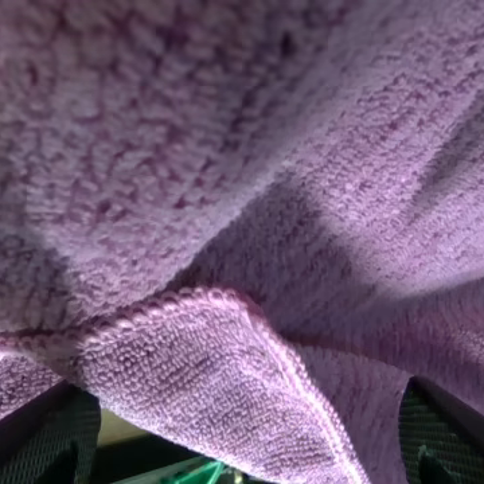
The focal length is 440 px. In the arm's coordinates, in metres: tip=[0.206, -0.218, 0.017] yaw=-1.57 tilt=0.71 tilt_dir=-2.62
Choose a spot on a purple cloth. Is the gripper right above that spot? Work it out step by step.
Purple cloth: pixel (374, 162)
Spot straight below the gripper: (226, 360)
Error right in the image ≈ 0.039 m
Error up in the image ≈ 0.032 m
Image right, in the arm's axes = (cos(yaw), sin(yaw)) = (cos(-1.57), sin(-1.57)) = (0.001, -1.000)
Image up, in the arm's axes = (-sin(yaw), cos(yaw)) = (1.000, 0.001)
Move = error right × image right + error up × image up = 0.039 × (0.001, -1.000) + 0.032 × (1.000, 0.001) = (0.032, -0.039) m
New position = tip + move = (0.206, -0.218) + (0.032, -0.039) = (0.238, -0.257) m
Length of the move = √(0.032² + (-0.039)²) = 0.050 m
Lined up (within 0.02 m)? 0.050 ≥ 0.02, so no
